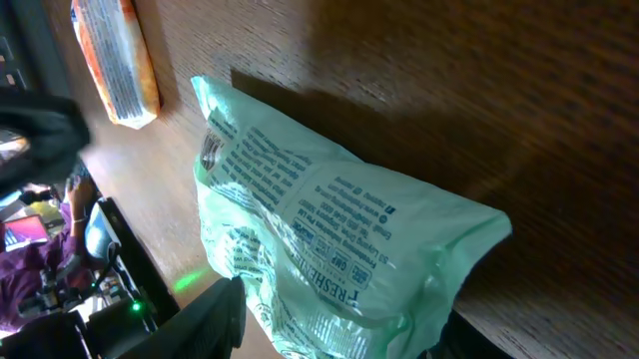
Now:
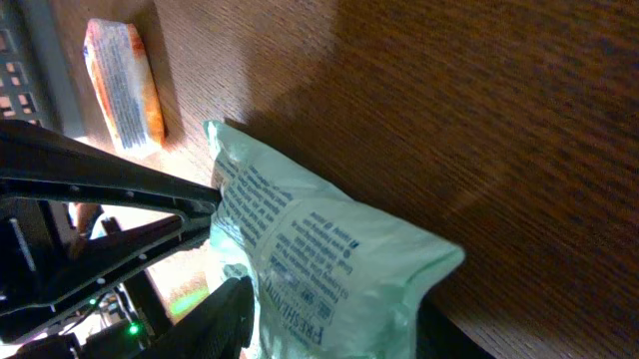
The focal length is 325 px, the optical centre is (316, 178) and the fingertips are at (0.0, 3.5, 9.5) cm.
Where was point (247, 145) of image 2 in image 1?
[245, 103]
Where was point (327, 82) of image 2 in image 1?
[331, 27]
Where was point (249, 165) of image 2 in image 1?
[250, 126]
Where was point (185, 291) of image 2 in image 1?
[186, 266]
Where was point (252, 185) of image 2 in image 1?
[259, 149]
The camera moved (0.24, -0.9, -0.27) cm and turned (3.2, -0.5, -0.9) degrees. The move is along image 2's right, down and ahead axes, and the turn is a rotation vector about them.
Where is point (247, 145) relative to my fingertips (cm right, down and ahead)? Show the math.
Same point in image 1: (245, 103)
Lens distortion: small
Without the rotation = (245, 103) rotated by (-3.2, 0.5, 0.9) degrees = (250, 121)
Parallax in y = 121 − 145 = -24 px
Pixels from centre = 121 − 178 = -57 px
Depth = (focal length × move down − pixels from centre × move ahead) / parallax = (325 × (-0.9) − (-57) × (-0.27)) / (-24) = (-292.5 − 15.39) / (-24) = -307.89 / (-24) = 12.8 cm
Right of the camera = (x − centre x) × depth / focal length = (247 − 316) × 12.8 / 325 = -2.7 cm
Down from the camera = (y − centre y) × depth / focal length = (145 − 178) × 12.8 / 325 = -1.3 cm
From the fingertips = (right, down, depth) − fingertips = (-2.7, -1.3, 12.8) − (0.0, 3.5, 9.5) = (-2.7, -4.8, 3.3) cm
Would closing now pinch that exact spot? no
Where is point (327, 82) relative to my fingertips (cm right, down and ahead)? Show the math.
Same point in image 1: (331, 27)
Lens distortion: small
Without the rotation = (331, 27) rotated by (-3.2, 0.5, 0.9) degrees = (336, 49)
Parallax in y = 49 − 82 = -33 px
Pixels from centre = 49 − 178 = -129 px
Depth = (focal length × move down − pixels from centre × move ahead) / parallax = (325 × (-0.9) − (-129) × (-0.27)) / (-33) = (-292.5 − 34.83) / (-33) = -327.33 / (-33) = 9.9 cm
Right of the camera = (x − centre x) × depth / focal length = (327 − 316) × 9.9 / 325 = 0.3 cm
Down from the camera = (y − centre y) × depth / focal length = (82 − 178) × 9.9 / 325 = -2.9 cm
From the fingertips = (right, down, depth) − fingertips = (0.3, -2.9, 9.9) − (0.0, 3.5, 9.5) = (0.3, -6.4, 0.4) cm
Would closing now pinch that exact spot? no
